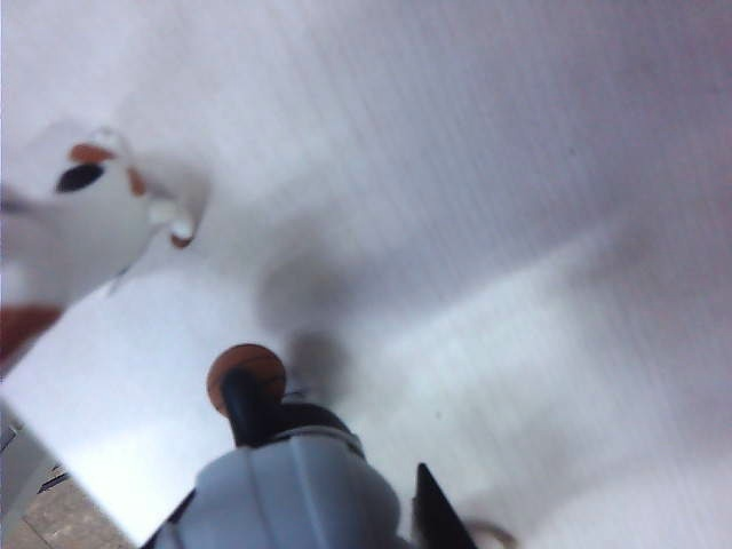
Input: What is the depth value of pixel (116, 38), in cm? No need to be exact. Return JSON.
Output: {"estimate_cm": 10}
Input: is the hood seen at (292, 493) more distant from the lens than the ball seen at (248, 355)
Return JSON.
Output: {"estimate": false}
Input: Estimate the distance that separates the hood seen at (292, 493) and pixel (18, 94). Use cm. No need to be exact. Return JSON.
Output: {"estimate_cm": 9}
